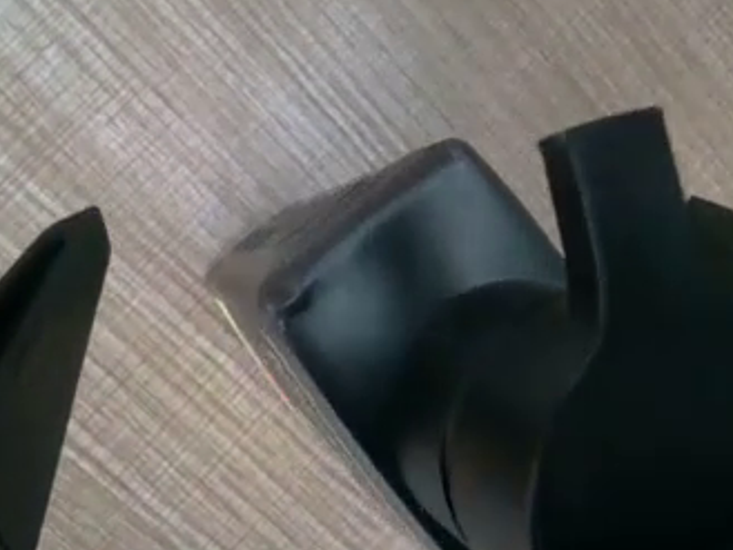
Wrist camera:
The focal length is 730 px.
How far off is pixel (177, 261) from whoever took this picture? Answer in a sentence.
Answer: Pixel (177, 261) sits 189 millimetres from the camera.
How far back from the lens is pixel (419, 38)? Answer in a sentence.
Answer: The depth of pixel (419, 38) is 202 millimetres.
Tell me how far into the scene pixel (32, 70) sits, measured from the camera. Answer in a sentence.
Answer: Pixel (32, 70) is at a depth of 177 millimetres.
